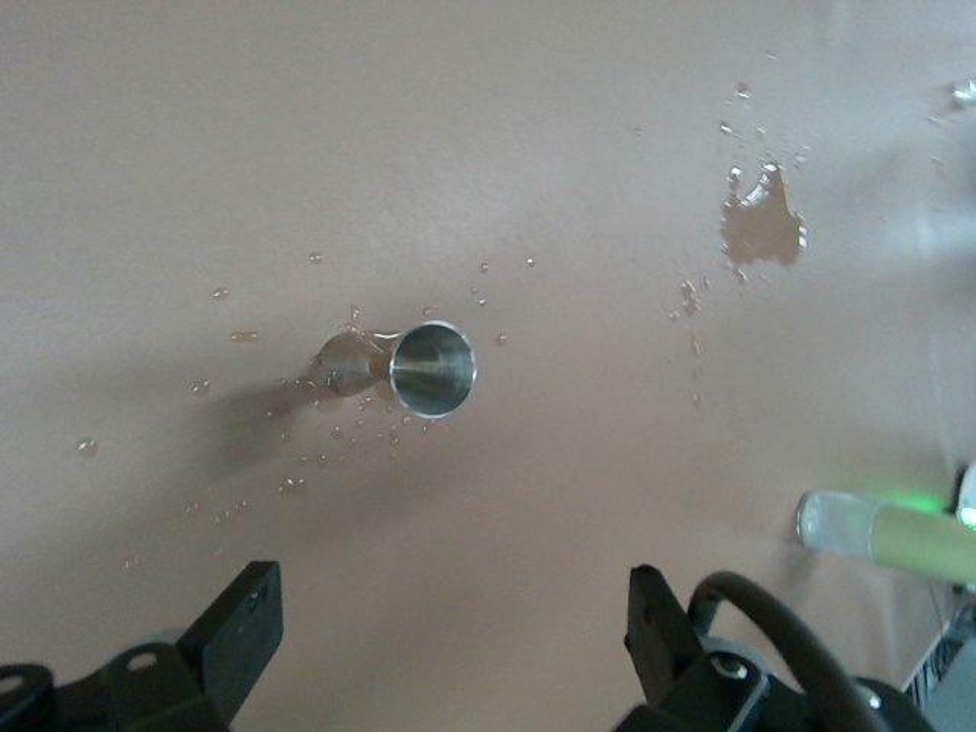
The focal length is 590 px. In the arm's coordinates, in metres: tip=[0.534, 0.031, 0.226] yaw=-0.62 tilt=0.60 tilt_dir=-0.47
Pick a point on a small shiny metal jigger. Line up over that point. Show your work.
Small shiny metal jigger: at (435, 377)
Going straight down, the gripper lands at: (261, 478)
Error right in the image: about 0.064 m
Error up in the image: about 0.060 m
Image right, in the arm's axes = (cos(yaw), sin(yaw)) = (cos(-0.62), sin(-0.62)) = (0.814, -0.581)
Image up, in the arm's axes = (-sin(yaw), cos(yaw)) = (0.581, 0.814)
Move = error right * image right + error up * image up = 0.064 * (0.814, -0.581) + 0.060 * (0.581, 0.814) = (0.087, 0.012) m
Target = tip + move = (0.534, 0.031) + (0.087, 0.012) = (0.621, 0.043) m
Length of the move = sqrt(0.087^2 + 0.012^2) = 0.088 m
Already lined up (within 0.02 m)? 0.088 >= 0.02, so no
